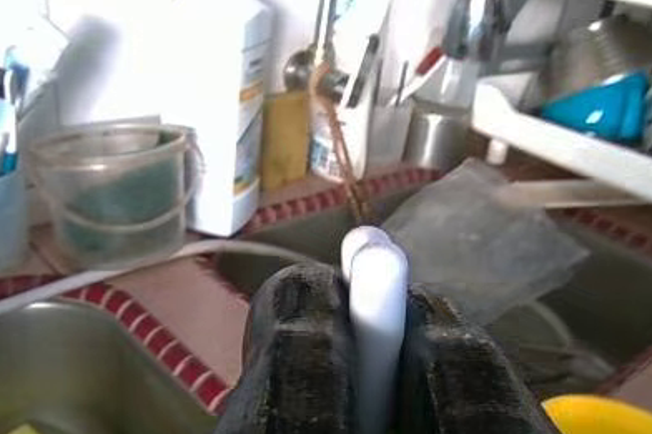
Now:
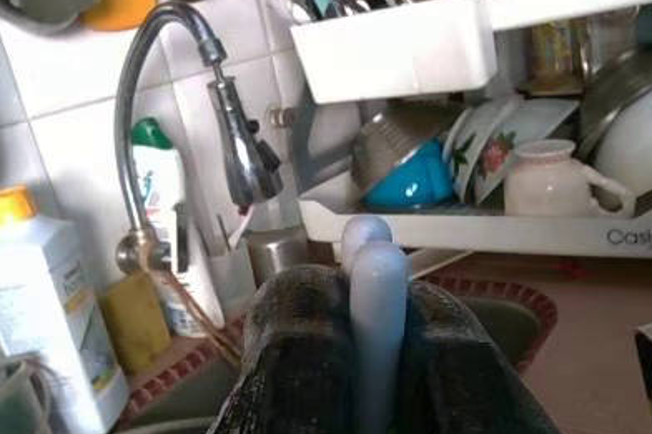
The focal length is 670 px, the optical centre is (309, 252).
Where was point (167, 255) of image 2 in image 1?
[341, 84]
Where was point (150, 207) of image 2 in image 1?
[339, 28]
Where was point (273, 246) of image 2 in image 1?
[434, 120]
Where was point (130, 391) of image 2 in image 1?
[258, 206]
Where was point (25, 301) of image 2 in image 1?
[204, 73]
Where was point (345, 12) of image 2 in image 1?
out of view
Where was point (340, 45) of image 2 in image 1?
out of view
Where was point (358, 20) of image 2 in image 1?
out of view
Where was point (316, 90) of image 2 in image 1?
out of view
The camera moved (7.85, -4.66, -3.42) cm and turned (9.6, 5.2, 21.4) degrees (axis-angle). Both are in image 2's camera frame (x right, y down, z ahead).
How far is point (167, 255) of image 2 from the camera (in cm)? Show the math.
In image 1: (341, 84)
Lens distortion: small
With the camera's turn undone = (341, 84) rotated by (-9.6, -5.2, -21.4) degrees = (240, 208)
Shift in x = 240 - 167 = 73 px
Pixels from centre = 240 - 309 = -69 px
Depth = (focal length * move right - pixels from centre * move ahead) / shift = (670 * 7.85 - (-69) * (-3.42)) / 73 = (5259.5 - 235.98) / 73 = 5023.52 / 73 = 68.8 cm
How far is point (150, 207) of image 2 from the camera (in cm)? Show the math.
In image 1: (339, 28)
Lens distortion: small
With the camera's turn undone = (339, 28) rotated by (-9.6, -5.2, -21.4) degrees = (219, 159)
Shift in x = 219 - 150 = 69 px
Pixels from centre = 219 - 309 = -90 px
Depth = (focal length * move right - pixels from centre * move ahead) / shift = (670 * 7.85 - (-90) * (-3.42)) / 69 = (5259.5 - 307.8) / 69 = 4951.7 / 69 = 71.8 cm
